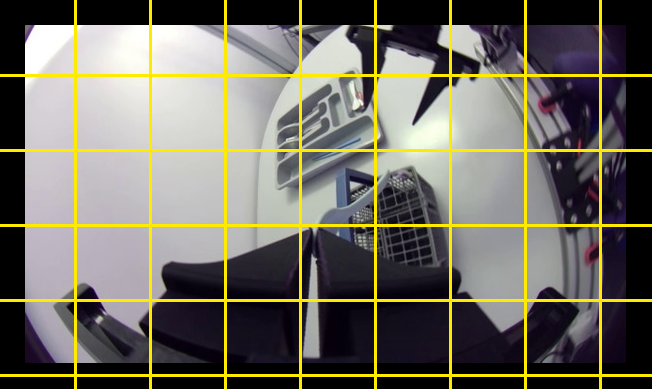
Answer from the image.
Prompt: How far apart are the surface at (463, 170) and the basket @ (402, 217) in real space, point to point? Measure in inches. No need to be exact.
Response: The surface at (463, 170) and the basket @ (402, 217) sit about 7 in from each other.

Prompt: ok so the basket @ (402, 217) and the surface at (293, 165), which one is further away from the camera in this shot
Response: Ranking the basket @ (402, 217) and the surface at (293, 165) by depth, the farther comes out as the surface at (293, 165).

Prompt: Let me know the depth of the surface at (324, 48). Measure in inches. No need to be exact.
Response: The distance from the camera to the surface at (324, 48) is 31 in.

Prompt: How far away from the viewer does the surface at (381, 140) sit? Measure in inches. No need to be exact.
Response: The depth of the surface at (381, 140) is 19 in.

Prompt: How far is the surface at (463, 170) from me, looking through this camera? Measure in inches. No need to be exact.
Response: Seen from the camera, the surface at (463, 170) lies at a depth of 13 in.

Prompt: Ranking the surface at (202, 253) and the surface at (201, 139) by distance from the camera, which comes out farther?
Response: Seen from the camera, of the surface at (202, 253) and the surface at (201, 139) the further one is the surface at (201, 139).

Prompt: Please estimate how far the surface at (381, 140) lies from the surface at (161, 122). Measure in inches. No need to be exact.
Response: From the surface at (381, 140) to the surface at (161, 122) it is 30 in.

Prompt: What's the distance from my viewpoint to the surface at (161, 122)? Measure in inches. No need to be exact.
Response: In camera coordinates, the surface at (161, 122) has a depth of 25 in.

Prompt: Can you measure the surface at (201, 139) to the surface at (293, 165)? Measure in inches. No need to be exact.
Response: Straight-line distance, the surface at (201, 139) to the surface at (293, 165): 16 in.

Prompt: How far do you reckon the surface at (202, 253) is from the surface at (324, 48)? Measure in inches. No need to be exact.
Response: Straight-line distance, the surface at (202, 253) to the surface at (324, 48): 37 in.

